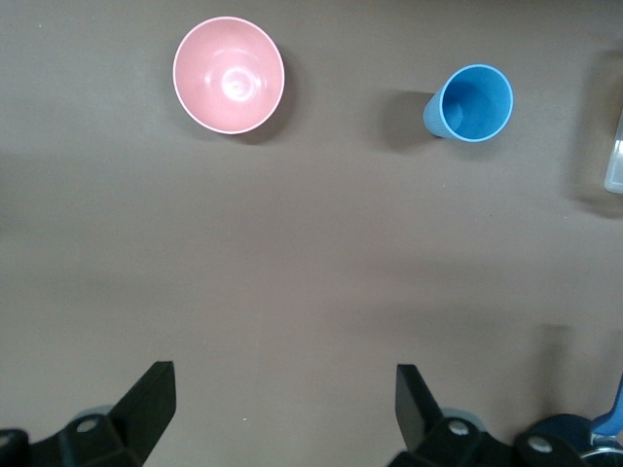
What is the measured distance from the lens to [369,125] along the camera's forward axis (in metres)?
0.519

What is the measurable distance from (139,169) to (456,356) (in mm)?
543

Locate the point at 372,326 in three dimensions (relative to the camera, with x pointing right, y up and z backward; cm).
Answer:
(8.8, -13.8, -56.7)

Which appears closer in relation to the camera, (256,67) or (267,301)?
(256,67)

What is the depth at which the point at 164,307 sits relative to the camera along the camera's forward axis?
561mm

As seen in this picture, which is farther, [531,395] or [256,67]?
[531,395]

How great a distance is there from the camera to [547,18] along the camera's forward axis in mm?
497

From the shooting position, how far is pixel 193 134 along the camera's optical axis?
1.706 feet

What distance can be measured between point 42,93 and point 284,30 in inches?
13.45

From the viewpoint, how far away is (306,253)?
0.548 metres

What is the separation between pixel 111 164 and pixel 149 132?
0.072 meters

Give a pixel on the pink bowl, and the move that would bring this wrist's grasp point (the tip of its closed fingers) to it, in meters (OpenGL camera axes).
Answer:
(229, 73), offset (-0.102, 0.275, -0.335)

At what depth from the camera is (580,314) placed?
565 millimetres

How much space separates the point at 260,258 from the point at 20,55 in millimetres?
420

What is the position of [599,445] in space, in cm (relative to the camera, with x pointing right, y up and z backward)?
(40.2, -29.7, -52.8)

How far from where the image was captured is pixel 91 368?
57.8cm

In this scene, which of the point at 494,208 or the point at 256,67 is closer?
the point at 256,67

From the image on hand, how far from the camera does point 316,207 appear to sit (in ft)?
1.763
